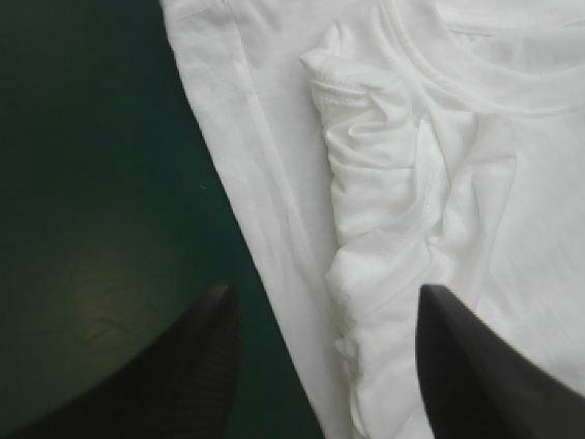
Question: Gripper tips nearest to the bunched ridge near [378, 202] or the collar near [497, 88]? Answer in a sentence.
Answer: Relative to the fingertips, the closer of the bunched ridge near [378, 202] and the collar near [497, 88] is the bunched ridge.

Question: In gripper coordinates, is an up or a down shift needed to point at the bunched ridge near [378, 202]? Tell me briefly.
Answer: Go down.

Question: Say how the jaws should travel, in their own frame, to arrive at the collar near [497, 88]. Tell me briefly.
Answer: It's 8.8 cm right, 2.5 cm up and 16.4 cm forward.

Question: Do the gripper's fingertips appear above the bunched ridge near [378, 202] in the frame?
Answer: No.

